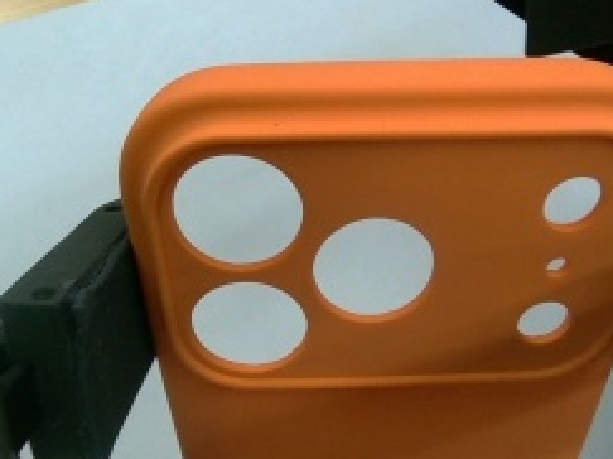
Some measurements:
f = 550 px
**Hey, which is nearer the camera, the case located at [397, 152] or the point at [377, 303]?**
case located at [397, 152]

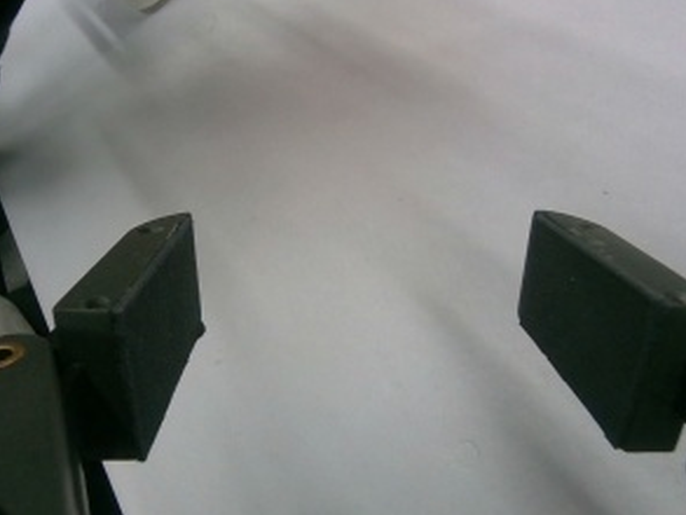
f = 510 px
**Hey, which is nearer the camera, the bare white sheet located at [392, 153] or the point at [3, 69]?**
bare white sheet located at [392, 153]

